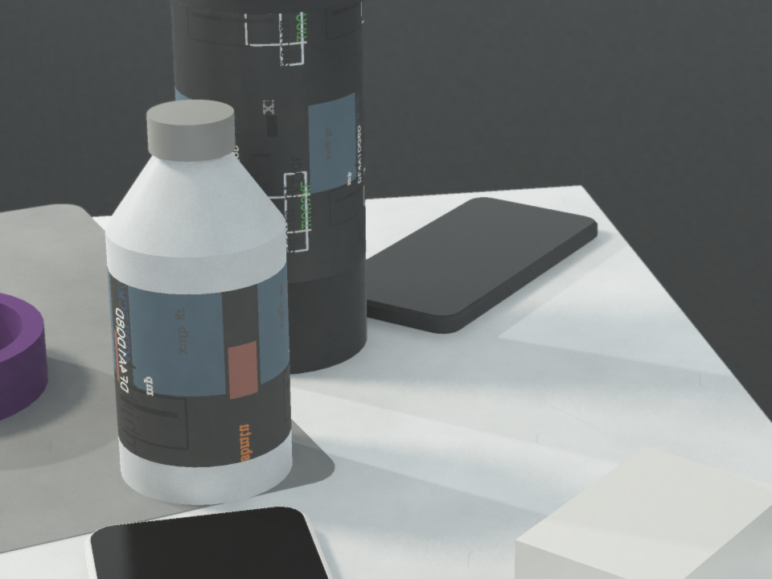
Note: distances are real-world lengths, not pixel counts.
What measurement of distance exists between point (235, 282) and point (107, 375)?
0.150m

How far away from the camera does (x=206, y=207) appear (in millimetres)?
675

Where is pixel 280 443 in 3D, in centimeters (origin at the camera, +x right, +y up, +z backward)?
(-3.8, -5.6, -71.6)

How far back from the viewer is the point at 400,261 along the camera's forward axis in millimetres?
903

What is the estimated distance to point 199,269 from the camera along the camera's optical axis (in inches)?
26.47

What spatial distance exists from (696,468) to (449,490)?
10.9cm

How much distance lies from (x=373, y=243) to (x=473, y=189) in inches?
81.84

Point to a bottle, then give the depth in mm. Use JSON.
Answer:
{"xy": [199, 317], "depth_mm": 679}

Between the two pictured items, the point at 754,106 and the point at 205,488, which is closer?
the point at 205,488

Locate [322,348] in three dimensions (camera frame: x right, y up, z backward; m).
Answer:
(-0.026, -0.024, -0.810)

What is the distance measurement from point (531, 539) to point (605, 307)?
0.946ft

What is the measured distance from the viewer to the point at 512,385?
2.620ft

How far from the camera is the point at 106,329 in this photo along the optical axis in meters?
0.853

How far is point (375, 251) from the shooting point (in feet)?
3.080

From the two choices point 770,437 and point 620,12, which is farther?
point 620,12

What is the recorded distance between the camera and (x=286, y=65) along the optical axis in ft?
2.493

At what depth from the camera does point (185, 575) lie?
64.6 centimetres
